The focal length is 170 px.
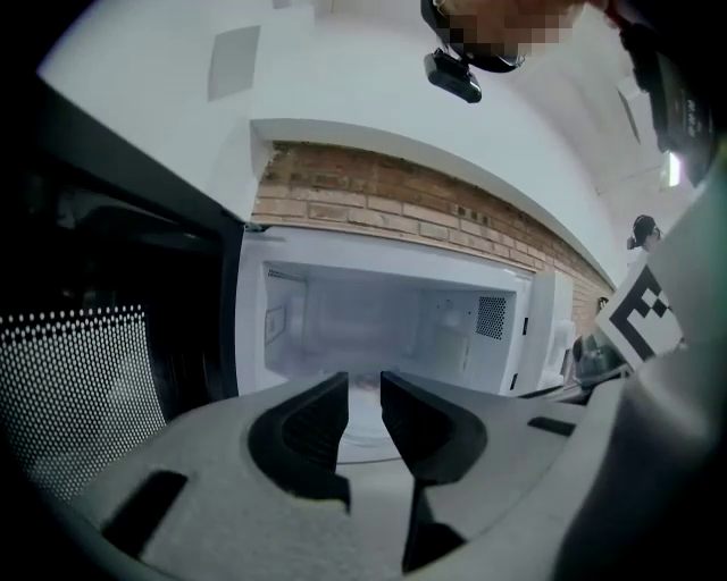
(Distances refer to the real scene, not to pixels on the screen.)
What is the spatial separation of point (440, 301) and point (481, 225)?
51.0cm

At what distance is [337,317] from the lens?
1.344 ft

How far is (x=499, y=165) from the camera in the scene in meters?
0.437

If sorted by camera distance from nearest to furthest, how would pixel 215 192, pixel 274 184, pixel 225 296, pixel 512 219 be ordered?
1. pixel 225 296
2. pixel 215 192
3. pixel 274 184
4. pixel 512 219

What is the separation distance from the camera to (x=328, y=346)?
1.321 ft

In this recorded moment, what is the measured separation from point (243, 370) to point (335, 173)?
0.588 metres

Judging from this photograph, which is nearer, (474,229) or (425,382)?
(425,382)

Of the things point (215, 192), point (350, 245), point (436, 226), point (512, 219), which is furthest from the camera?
point (512, 219)

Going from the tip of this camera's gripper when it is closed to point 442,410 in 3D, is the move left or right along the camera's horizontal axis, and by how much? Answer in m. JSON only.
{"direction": "right", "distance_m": 0.023}

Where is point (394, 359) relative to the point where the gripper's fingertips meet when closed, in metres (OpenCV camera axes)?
(0.070, 0.118, 0.296)

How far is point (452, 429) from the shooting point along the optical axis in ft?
0.155

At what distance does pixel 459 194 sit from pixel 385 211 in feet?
1.119

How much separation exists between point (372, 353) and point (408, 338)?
104 mm

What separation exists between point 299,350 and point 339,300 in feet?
0.487

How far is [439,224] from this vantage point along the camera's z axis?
1.837ft

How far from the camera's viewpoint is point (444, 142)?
0.397 metres

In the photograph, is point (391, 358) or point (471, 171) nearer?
point (391, 358)

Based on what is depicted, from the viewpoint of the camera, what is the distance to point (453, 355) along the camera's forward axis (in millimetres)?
273

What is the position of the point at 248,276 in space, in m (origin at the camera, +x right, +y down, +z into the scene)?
(-0.092, -0.011, 0.122)

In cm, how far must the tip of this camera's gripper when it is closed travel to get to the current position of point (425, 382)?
3.6

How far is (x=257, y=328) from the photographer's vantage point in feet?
0.416

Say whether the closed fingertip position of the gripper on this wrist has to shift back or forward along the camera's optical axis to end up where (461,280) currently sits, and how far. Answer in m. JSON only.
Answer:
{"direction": "forward", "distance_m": 0.045}

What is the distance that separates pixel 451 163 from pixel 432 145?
0.358ft

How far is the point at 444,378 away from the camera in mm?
286

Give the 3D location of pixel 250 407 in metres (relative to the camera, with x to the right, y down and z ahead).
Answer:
(-0.049, 0.051, 0.058)

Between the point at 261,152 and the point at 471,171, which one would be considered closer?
the point at 261,152

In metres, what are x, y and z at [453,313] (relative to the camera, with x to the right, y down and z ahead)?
(0.165, 0.043, 0.289)
